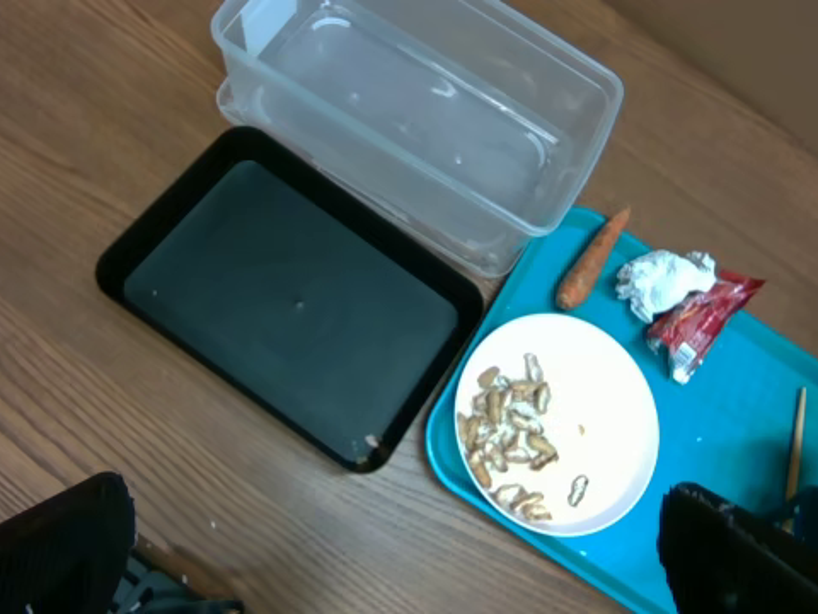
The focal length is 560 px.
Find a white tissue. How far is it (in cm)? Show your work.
Position in the image: (660, 278)
Edge pixels: (626, 299), (708, 254)
Size in the image = √((708 − 626)² + (299 − 254)²) = 94 px
Actual size ≈ 8.9 cm
Depth = focal length × actual size / size in the image = 560 × 8.9 / 94 = 53.0 cm
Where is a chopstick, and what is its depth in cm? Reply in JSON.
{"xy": [800, 415], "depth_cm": 54.0}
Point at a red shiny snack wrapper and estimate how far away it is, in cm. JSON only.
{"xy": [687, 330], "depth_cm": 51.4}
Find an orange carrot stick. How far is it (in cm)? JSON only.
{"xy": [576, 287], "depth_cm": 50.5}
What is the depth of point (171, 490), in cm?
41.7
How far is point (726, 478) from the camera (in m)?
0.508
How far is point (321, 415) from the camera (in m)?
0.452
